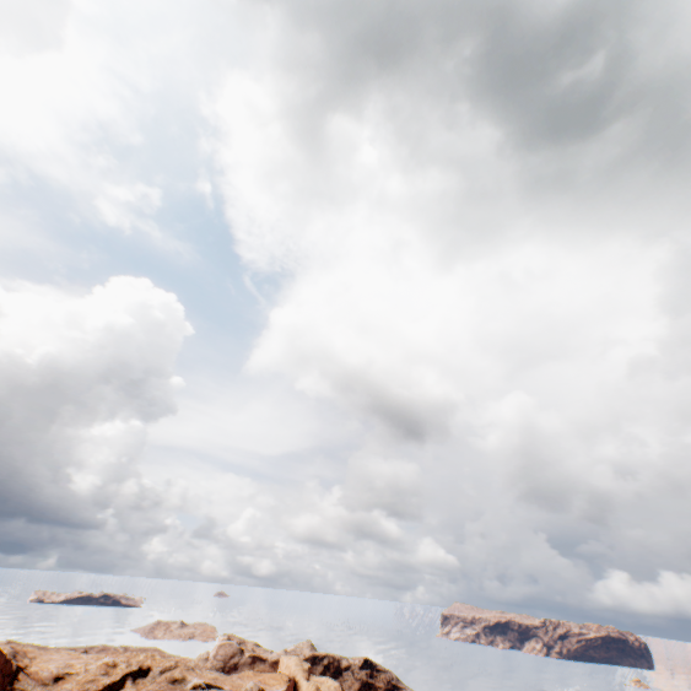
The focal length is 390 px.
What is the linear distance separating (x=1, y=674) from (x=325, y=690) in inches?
2022

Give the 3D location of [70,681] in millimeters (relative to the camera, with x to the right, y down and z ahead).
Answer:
(-37622, 46653, 54316)

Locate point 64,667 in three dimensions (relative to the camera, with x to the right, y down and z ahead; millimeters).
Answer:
(-40775, 47301, 57671)

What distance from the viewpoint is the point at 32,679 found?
169ft

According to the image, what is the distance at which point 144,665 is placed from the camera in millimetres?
61501

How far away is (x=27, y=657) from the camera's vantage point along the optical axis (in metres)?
59.6

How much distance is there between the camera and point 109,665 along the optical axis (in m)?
59.1

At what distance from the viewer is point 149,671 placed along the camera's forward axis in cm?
6138

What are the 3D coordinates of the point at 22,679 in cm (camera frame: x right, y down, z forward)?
(-4090, 4284, 5048)

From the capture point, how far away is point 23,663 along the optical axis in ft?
182

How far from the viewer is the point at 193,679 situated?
180ft

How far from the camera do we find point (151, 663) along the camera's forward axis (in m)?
63.0

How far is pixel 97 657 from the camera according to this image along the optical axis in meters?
66.2
